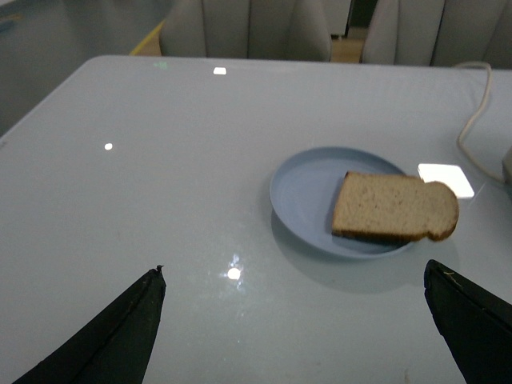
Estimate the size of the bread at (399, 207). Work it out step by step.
Real size ≈ 13.5 cm
Opposite edges: (336, 203), (458, 212)
Apparent size = √((458 - 336)² + (212 - 203)²) = 122 px
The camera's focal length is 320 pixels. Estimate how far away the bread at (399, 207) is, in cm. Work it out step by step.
Depth = focal length · real size / apparent size = 320 · 13.5 / 122 = 35.4 cm
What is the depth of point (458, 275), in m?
0.089
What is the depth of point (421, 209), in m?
0.368
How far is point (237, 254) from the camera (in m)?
0.374
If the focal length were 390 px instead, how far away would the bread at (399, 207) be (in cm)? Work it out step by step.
Depth = focal length · real size / apparent size = 390 · 13.5 / 122 = 43.2 cm
